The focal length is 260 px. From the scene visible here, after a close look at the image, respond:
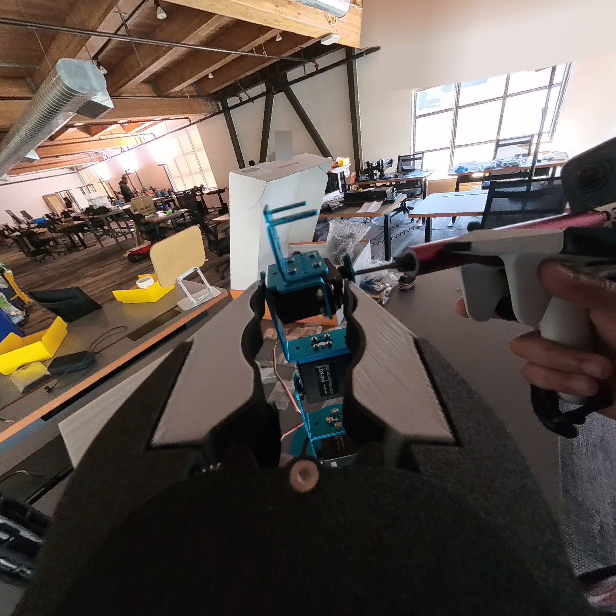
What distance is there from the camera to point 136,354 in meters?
1.217

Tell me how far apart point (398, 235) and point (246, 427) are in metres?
4.366

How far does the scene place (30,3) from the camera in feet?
9.957

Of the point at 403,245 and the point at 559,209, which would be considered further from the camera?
the point at 403,245

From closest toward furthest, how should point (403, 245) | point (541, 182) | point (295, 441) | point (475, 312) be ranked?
point (475, 312)
point (295, 441)
point (541, 182)
point (403, 245)

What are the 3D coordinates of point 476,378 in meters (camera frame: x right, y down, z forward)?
(0.267, 0.112, 0.410)

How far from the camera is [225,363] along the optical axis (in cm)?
8.2

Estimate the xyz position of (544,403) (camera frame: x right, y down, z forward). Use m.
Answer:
(0.189, 0.077, 0.207)

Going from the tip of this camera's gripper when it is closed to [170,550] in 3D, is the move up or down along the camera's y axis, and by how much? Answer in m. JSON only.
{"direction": "down", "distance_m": 0.054}

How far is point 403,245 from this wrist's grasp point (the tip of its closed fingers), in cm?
384.6

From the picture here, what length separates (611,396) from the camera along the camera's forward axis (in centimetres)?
18.2

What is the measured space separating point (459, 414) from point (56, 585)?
0.086 meters

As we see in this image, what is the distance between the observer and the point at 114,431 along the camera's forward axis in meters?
0.063

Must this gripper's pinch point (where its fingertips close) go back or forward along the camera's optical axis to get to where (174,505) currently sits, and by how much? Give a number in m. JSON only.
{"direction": "back", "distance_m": 0.106}

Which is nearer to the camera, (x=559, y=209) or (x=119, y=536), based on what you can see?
(x=119, y=536)

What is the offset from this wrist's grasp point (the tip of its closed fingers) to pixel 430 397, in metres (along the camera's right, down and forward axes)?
(0.034, 0.039, -0.081)

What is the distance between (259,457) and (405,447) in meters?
0.345

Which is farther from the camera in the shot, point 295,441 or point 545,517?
point 295,441

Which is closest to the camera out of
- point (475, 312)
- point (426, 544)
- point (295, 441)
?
point (426, 544)

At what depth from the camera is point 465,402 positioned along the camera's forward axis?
7.1cm

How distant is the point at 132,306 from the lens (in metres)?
1.582

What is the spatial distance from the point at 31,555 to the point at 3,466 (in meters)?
0.287

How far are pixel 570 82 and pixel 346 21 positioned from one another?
3.599 meters

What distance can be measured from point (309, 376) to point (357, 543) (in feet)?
0.483

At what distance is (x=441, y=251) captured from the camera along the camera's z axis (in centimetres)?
16.5

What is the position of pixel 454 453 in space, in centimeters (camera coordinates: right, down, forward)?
(3.3, 3.3, 5.9)

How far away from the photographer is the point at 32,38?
368.7 cm
